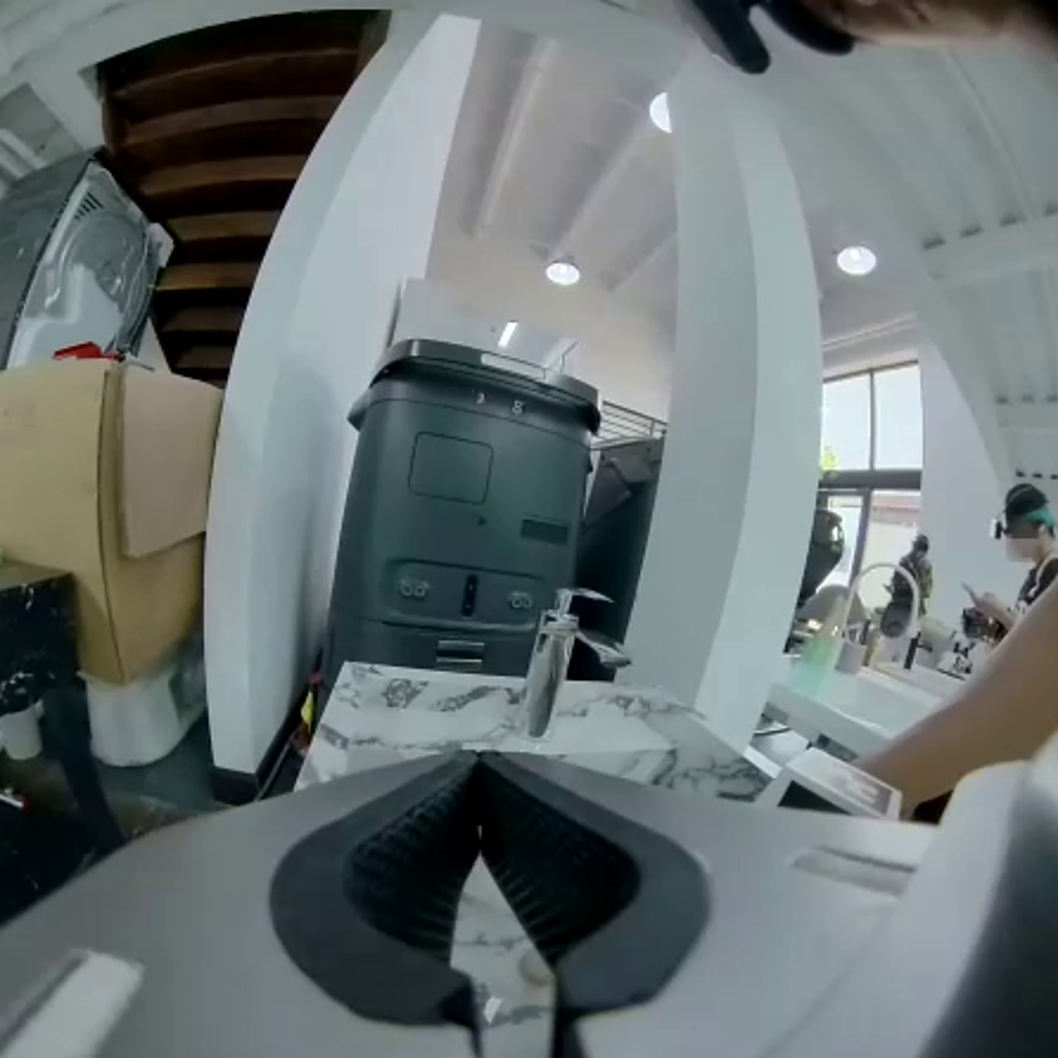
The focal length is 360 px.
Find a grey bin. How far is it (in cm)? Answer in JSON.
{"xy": [473, 532], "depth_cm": 72.0}
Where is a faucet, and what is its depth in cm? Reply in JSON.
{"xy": [556, 667], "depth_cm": 37.5}
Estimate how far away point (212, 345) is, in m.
1.722
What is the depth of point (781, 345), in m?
0.443
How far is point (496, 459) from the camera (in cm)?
70.6
